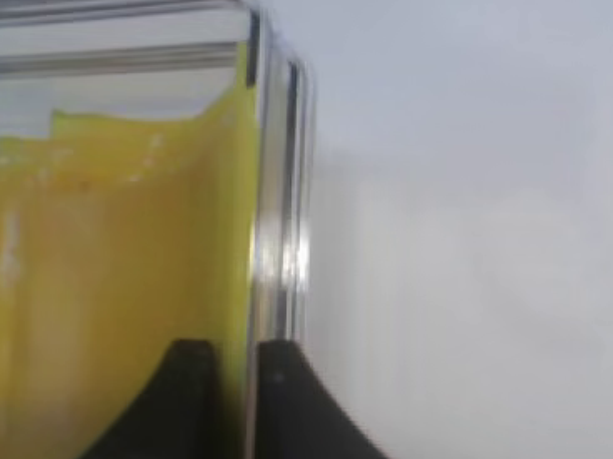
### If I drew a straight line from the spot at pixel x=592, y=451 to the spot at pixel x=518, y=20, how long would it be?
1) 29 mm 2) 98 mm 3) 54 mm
2) 98 mm

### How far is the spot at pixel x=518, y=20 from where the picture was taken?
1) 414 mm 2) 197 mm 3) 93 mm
2) 197 mm

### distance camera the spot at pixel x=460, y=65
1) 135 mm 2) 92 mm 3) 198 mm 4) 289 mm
3) 198 mm

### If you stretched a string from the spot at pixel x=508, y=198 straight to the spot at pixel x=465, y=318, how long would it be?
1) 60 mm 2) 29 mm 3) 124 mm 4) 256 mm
2) 29 mm

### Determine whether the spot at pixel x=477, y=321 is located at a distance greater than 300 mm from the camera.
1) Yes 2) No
2) No

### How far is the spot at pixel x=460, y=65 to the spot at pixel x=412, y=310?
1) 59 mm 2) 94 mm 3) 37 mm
1) 59 mm

